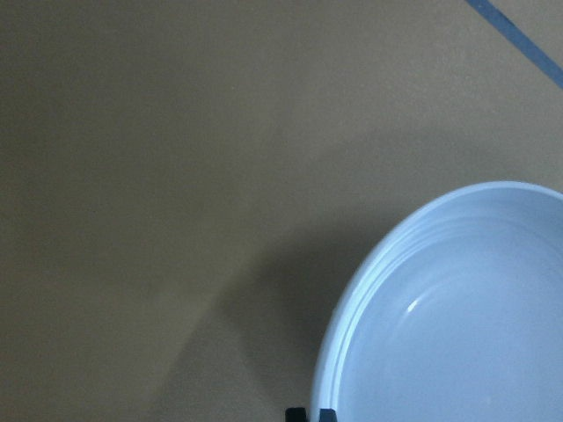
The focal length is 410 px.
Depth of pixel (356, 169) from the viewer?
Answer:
About 216mm from the camera.
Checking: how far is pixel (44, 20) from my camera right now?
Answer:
178mm, roughly.
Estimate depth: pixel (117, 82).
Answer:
Depth: 186mm.
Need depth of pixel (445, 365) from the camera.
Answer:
Roughly 202mm.
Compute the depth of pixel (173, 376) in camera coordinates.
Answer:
It's roughly 198mm from the lens.
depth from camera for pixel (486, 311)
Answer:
Its depth is about 207mm.
